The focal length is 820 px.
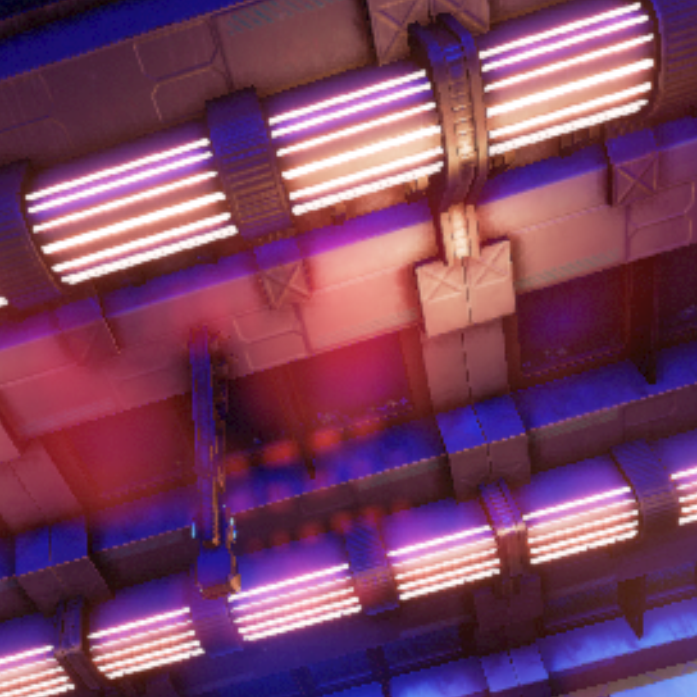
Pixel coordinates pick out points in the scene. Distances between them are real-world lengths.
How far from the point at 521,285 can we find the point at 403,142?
92.7 inches

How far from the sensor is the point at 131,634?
8653 mm

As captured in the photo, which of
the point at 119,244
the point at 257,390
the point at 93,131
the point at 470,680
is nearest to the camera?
the point at 119,244

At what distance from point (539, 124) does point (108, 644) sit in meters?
6.68

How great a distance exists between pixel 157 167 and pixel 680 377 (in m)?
6.01

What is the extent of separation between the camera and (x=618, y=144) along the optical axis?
24.9 feet

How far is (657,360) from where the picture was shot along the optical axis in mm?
9379

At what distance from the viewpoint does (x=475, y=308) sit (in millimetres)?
7983

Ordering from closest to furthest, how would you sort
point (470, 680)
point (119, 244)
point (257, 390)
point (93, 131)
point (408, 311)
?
1. point (119, 244)
2. point (93, 131)
3. point (408, 311)
4. point (257, 390)
5. point (470, 680)

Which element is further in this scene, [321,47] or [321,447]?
[321,447]

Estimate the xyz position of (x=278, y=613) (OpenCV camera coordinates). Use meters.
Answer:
(-0.78, 2.97, 8.69)

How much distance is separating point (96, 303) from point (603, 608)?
28.6 feet

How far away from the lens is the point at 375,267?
7726 millimetres

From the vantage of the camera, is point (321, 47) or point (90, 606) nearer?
point (321, 47)

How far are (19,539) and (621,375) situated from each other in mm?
7051

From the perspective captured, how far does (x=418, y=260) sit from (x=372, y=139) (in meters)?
1.70

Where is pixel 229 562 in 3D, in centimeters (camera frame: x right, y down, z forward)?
(-77, 140, 512)

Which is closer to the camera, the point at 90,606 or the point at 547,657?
the point at 90,606

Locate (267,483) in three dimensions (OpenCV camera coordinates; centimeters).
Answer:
(-92, 157, 914)

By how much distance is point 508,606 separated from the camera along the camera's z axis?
1036 centimetres

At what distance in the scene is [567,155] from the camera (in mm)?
7533

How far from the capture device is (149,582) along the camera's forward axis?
9233 mm

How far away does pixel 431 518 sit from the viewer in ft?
30.0
